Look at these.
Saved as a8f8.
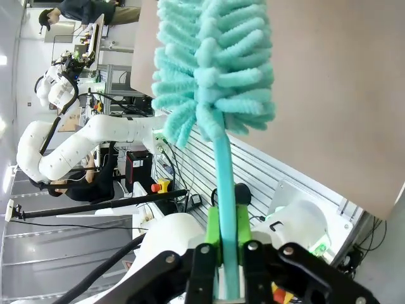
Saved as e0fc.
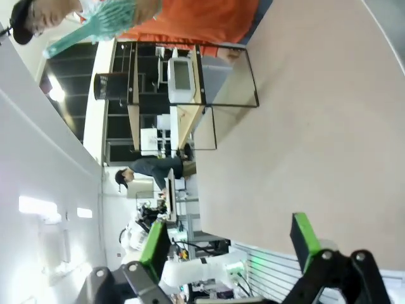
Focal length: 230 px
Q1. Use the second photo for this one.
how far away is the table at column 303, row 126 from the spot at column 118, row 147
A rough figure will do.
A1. 255 inches

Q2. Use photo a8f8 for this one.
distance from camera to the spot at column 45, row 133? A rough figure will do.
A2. 35 inches

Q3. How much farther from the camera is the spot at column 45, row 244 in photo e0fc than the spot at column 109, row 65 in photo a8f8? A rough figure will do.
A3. 13 inches

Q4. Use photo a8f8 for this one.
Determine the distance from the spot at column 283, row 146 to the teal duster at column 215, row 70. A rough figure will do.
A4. 14 inches

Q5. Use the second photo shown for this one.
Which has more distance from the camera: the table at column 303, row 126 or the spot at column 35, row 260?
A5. the spot at column 35, row 260

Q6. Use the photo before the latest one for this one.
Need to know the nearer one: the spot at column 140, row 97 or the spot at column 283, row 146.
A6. the spot at column 283, row 146

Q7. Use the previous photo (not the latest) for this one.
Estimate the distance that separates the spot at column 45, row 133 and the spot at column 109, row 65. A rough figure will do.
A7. 60 inches

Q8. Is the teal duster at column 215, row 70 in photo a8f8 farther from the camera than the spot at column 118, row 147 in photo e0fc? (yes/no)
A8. no

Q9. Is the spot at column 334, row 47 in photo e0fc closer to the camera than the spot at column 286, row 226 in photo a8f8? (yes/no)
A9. yes

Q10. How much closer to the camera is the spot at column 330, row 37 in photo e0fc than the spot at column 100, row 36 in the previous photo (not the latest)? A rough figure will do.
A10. 65 inches

